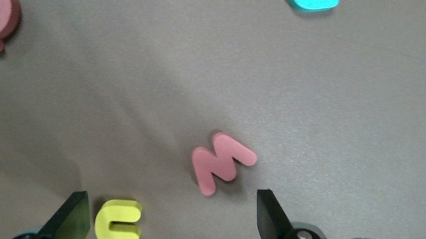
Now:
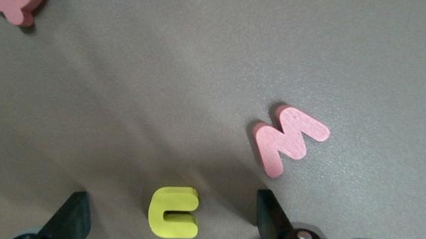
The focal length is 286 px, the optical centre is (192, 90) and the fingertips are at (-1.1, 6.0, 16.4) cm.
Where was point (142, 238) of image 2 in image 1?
out of view
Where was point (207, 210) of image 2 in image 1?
[149, 222]
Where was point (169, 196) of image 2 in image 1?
[115, 208]
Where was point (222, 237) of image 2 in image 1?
out of view
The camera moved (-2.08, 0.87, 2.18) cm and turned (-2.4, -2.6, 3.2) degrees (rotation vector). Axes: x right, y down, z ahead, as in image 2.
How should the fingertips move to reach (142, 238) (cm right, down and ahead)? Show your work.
In image 1: out of view, so can't triangulate
Estimated depth ~ 14.6 cm
Right of the camera = (x - centre x) * depth / focal length = (142 - 192) * 14.6 / 286 = -2.6 cm
Down from the camera = (y - centre y) * depth / focal length = (238 - 90) * 14.6 / 286 = 7.6 cm
From the fingertips = (right, down, depth) - fingertips = (-2.6, 7.6, 14.6) - (-1.1, 6.0, 16.4) = (-1.5, 1.6, -1.8) cm
Would closing now pinch that exact spot? maybe
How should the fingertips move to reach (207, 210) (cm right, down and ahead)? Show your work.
In image 1: (149, 222)
Lens distortion: small
Corrected for the turn = (149, 222) rotated by (2.4, 2.6, -3.2) degrees = (170, 209)
Shift in x = 170 - 207 = -37 px
Pixels from centre = 170 - 192 = -22 px
Depth = (focal length * move right - pixels from centre * move ahead) / shift = (286 * (-2.08) - (-22) * 2.18) / (-37) = (-594.88 - (-47.96)) / (-37) = -546.92 / (-37) = 14.8 cm
Right of the camera = (x - centre x) * depth / focal length = (207 - 192) * 14.8 / 286 = 0.8 cm
Down from the camera = (y - centre y) * depth / focal length = (210 - 90) * 14.8 / 286 = 6.2 cm
From the fingertips = (right, down, depth) - fingertips = (0.8, 6.2, 14.8) - (-1.1, 6.0, 16.4) = (1.9, 0.2, -1.6) cm
Would closing now pinch that exact spot? yes
